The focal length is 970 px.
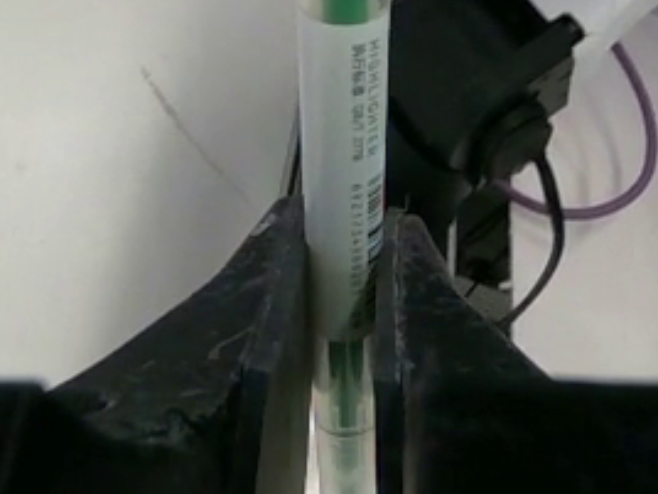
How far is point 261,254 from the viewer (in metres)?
0.121

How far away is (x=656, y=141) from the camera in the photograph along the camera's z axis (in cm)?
61.7

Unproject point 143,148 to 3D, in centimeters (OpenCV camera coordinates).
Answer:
(-8.9, -4.8, 47.2)

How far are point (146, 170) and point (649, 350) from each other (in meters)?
0.292

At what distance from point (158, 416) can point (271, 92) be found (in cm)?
46.6

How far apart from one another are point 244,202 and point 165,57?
0.096 metres

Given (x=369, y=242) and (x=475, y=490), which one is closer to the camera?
(x=475, y=490)

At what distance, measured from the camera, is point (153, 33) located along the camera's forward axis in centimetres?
51.8

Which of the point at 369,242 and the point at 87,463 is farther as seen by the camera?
the point at 369,242

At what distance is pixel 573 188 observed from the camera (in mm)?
590

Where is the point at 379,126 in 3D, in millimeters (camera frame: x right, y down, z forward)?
(6, -14, 113)

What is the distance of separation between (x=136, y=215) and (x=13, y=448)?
423mm

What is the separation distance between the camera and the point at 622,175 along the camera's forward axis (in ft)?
2.025

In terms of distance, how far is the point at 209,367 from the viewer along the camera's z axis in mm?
87

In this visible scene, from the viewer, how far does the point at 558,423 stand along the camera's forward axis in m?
0.034

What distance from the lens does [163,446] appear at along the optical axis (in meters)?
0.045

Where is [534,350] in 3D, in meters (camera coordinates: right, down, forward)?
(0.107, 0.053, 0.505)

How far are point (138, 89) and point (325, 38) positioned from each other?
1.326ft

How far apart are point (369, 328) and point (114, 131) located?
1.294 ft

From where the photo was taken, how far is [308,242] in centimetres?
12.4
